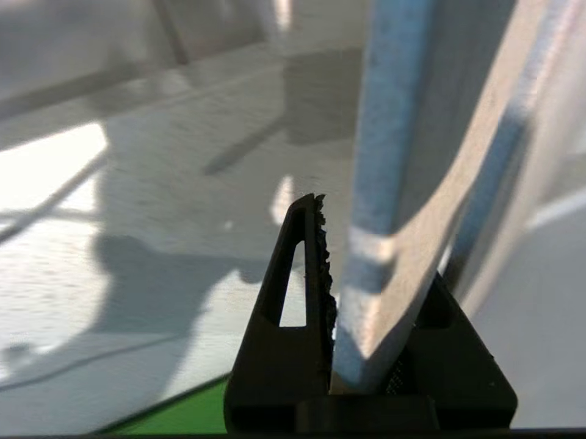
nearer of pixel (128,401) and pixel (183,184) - pixel (183,184)
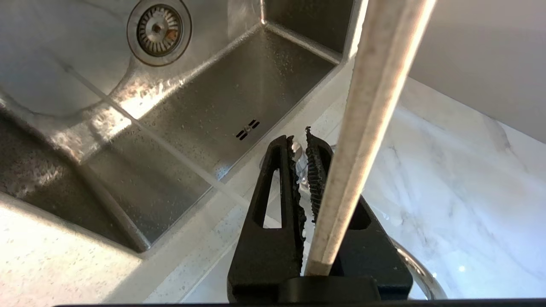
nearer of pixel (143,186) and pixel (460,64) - pixel (143,186)
